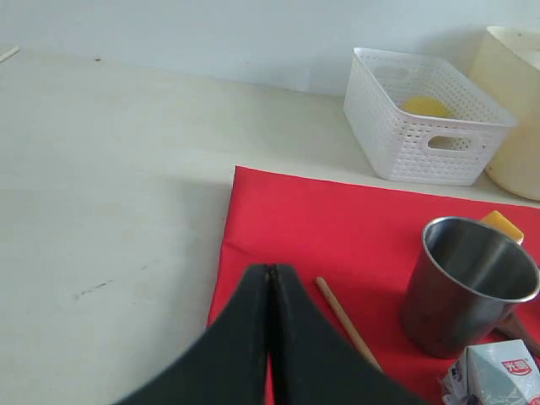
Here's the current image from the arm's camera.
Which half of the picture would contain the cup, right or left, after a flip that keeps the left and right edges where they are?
right
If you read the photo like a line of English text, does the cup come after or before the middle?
after
